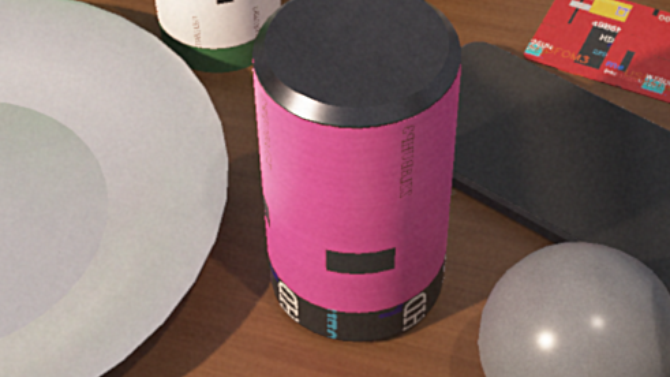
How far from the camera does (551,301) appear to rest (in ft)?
1.396

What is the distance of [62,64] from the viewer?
1.884ft

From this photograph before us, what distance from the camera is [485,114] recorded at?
556mm

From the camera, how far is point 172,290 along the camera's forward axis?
1.577ft

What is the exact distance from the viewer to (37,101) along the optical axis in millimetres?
569

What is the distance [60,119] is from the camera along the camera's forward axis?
1.849 feet

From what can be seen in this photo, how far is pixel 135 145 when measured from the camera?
546 mm

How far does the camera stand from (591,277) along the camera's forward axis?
1.402 feet
